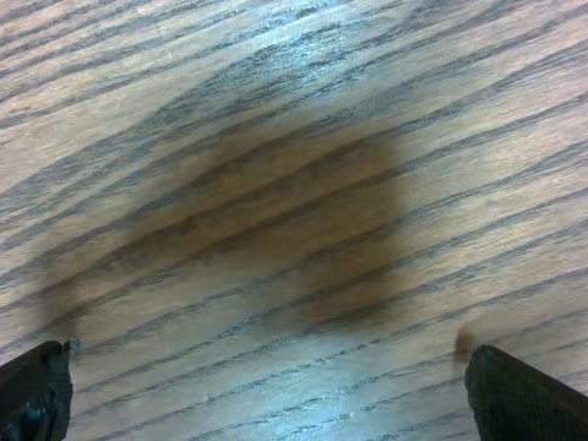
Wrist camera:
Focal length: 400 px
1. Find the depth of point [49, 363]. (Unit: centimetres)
8.5cm
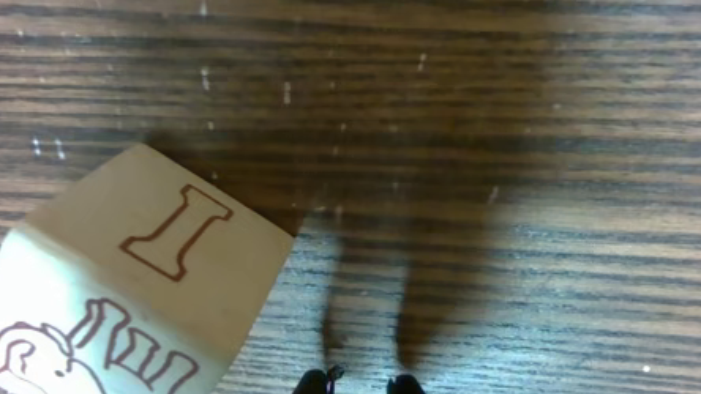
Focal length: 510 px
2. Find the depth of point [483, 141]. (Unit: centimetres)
7.6cm
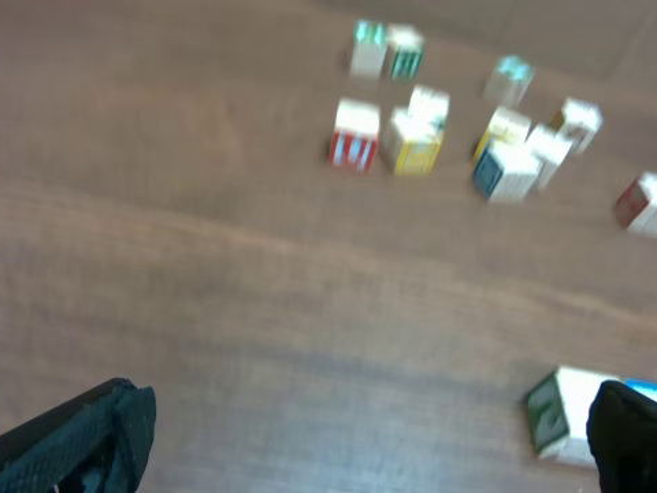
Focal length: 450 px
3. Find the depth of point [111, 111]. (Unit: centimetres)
31.1cm
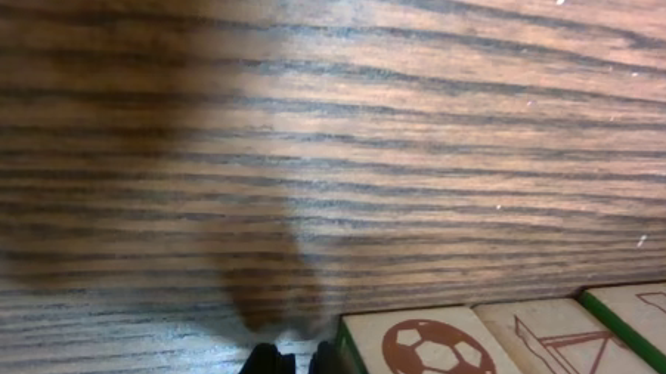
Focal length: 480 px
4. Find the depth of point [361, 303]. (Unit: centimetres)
10.2cm
